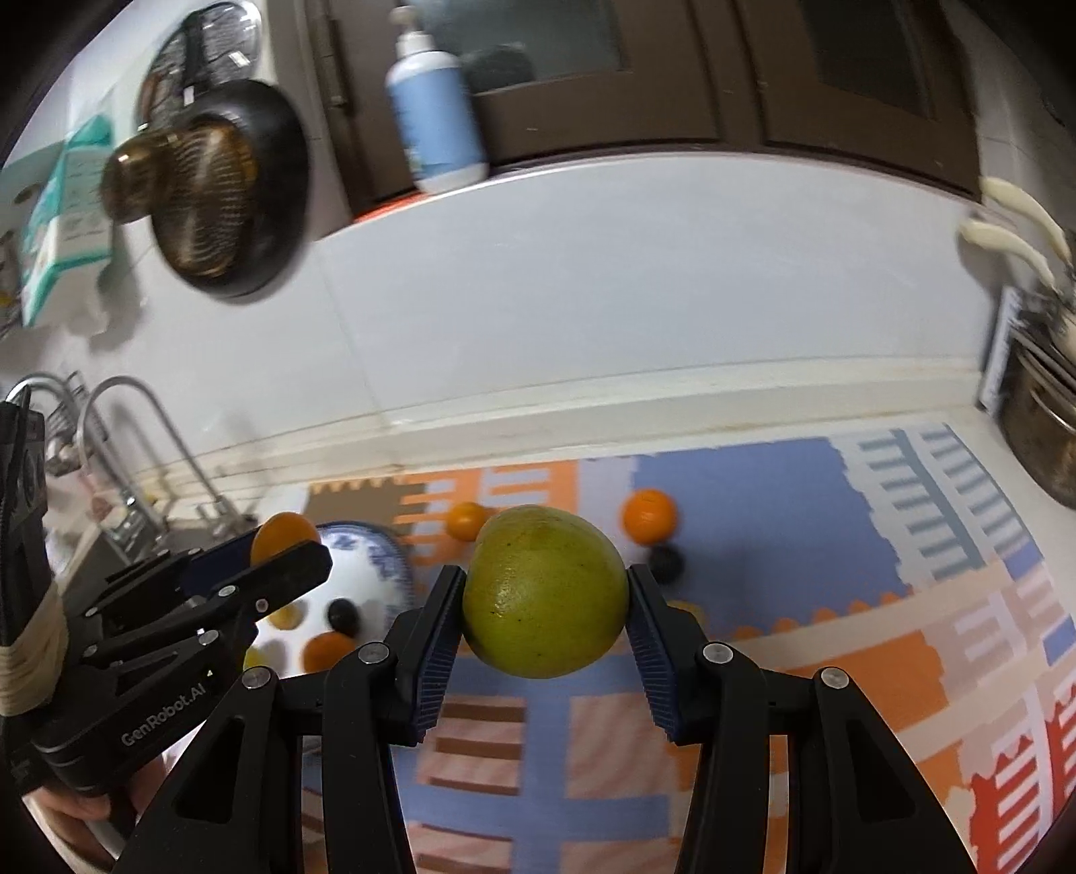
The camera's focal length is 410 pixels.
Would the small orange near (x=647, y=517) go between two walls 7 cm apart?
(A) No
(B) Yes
(B)
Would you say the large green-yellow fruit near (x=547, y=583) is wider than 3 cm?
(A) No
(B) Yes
(B)
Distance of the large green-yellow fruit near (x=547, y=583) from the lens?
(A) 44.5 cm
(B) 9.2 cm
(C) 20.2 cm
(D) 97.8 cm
(B)
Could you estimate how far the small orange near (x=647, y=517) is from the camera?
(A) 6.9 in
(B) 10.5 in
(B)
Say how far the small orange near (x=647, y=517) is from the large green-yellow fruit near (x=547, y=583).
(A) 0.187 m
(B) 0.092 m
(A)
